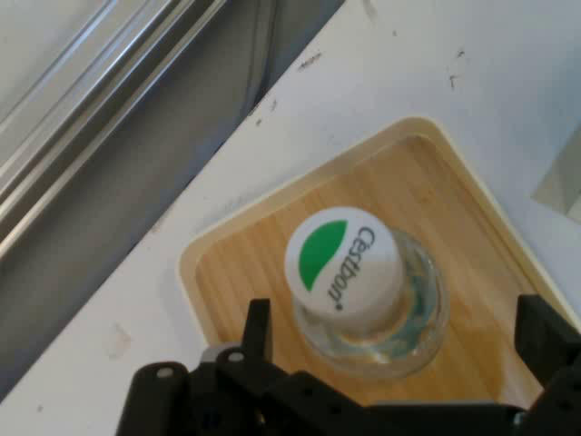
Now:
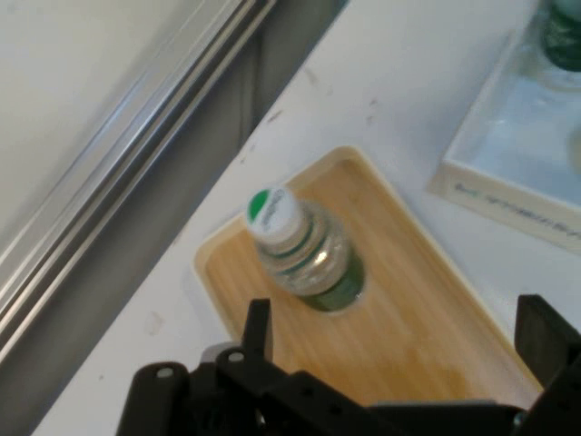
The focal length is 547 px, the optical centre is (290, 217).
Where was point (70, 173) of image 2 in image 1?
[16, 113]
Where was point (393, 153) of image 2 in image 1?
[486, 133]
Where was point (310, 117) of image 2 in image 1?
[362, 67]
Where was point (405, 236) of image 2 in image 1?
[498, 264]
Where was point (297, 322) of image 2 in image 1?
[324, 372]
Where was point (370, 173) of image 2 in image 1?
[452, 163]
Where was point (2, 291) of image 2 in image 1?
out of view
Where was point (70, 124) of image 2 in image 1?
[20, 45]
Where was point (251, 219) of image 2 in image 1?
[308, 282]
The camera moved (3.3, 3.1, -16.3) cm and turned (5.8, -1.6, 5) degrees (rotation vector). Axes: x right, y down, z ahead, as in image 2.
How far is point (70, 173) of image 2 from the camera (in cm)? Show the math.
Match in image 1: (16, 113)
Lens distortion: small
With the camera's turn undone = (16, 113) rotated by (-5.8, 1.6, -5) degrees = (32, 193)
Disparity in x = 32 - 70 = -38 px
Pixels from centre = 32 - 290 = -258 px
Depth = (focal length * move right - pixels from centre * move ahead) / disparity = (547 * 3.3 - (-258) * (-16.3)) / (-38) = (1805.1 - 4205.4) / (-38) = -2400.3 / (-38) = 63.2 cm
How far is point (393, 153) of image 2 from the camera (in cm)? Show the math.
Match in image 1: (486, 133)
Lens distortion: small
With the camera's turn undone = (486, 133) rotated by (-5.8, 1.6, -5) degrees = (495, 171)
Disparity in x = 495 - 393 = 102 px
Pixels from centre = 495 - 290 = 205 px
Depth = (focal length * move right - pixels from centre * move ahead) / disparity = (547 * 3.3 - 205 * (-16.3)) / 102 = (1805.1 - (-3341.5)) / 102 = 5146.6 / 102 = 50.5 cm
